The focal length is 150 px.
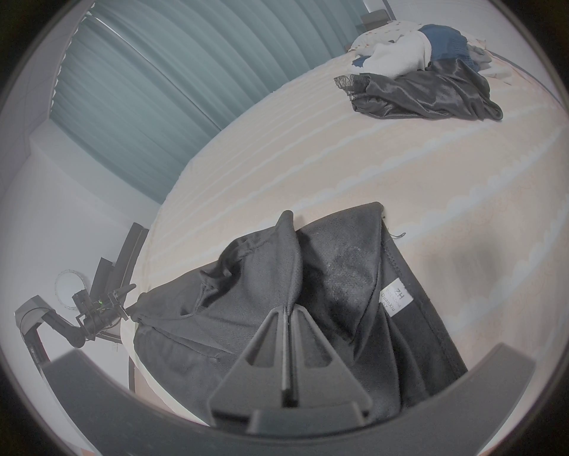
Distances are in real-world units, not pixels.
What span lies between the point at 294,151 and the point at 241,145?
312 millimetres

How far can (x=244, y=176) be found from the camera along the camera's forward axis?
32.2 cm

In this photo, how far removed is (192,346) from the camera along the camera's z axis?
0.494ft

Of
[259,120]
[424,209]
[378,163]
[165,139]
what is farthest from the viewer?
[165,139]

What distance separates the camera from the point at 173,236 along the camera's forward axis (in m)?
0.444

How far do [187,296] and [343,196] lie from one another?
0.270 m

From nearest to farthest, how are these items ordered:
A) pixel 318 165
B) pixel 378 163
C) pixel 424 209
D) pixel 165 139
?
pixel 424 209, pixel 378 163, pixel 318 165, pixel 165 139

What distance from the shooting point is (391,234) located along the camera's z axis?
11.4 cm

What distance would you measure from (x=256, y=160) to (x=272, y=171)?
3.72 inches

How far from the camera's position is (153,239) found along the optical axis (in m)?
0.648

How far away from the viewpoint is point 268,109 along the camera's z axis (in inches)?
22.36

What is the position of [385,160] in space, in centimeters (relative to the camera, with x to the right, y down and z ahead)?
(11.5, -7.7, 14.7)

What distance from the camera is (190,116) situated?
1158 mm

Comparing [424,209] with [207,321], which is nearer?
[424,209]

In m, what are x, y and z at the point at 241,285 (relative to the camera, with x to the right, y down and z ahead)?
(-0.047, 0.062, 0.160)

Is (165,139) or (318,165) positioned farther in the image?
(165,139)

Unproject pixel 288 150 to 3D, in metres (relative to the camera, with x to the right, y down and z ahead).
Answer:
(0.008, -0.148, 0.272)

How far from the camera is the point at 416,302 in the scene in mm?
81

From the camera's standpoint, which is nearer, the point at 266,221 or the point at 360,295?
the point at 360,295

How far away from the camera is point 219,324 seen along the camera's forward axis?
144 millimetres

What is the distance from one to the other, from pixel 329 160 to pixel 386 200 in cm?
10.2

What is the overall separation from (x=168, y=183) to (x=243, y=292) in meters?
2.365
